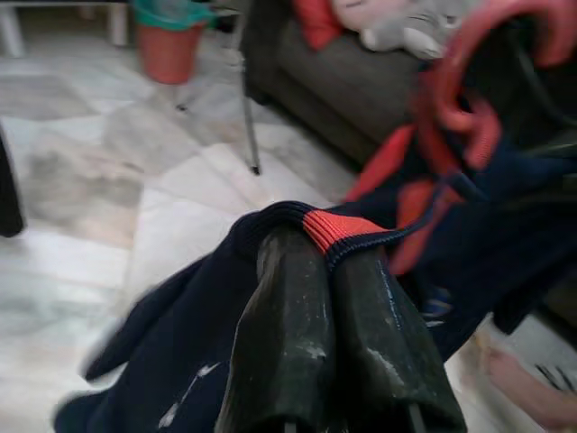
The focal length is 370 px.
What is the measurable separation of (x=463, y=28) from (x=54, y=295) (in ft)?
2.973

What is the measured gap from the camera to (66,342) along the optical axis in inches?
28.87

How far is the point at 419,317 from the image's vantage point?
63 mm

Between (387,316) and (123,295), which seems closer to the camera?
(387,316)

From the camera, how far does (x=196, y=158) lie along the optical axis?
1189 millimetres

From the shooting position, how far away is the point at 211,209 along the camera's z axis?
41.83 inches

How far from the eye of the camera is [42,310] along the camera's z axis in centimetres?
75.9

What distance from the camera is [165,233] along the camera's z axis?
961mm

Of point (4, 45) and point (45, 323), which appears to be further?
point (4, 45)

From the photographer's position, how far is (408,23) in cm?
113.4

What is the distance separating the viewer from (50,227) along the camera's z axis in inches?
34.46

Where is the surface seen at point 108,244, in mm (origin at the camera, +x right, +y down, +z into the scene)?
(-451, 71, 890)

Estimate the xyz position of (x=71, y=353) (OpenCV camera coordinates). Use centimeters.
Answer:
(-44.1, 27.4, 72.2)

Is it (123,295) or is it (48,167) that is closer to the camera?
(123,295)

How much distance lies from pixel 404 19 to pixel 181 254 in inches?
38.24

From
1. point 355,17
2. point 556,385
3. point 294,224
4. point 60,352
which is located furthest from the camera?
point 355,17

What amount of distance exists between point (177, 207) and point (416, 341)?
3.373 feet

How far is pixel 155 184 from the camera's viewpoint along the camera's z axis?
3.473 feet

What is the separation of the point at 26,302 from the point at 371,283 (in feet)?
3.015

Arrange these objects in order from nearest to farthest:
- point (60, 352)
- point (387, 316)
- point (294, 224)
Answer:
point (387, 316)
point (294, 224)
point (60, 352)

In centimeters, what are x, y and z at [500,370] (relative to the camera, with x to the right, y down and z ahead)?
(51.0, 37.7, 88.2)

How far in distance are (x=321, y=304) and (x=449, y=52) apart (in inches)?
4.78

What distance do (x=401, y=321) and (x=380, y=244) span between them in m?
0.017
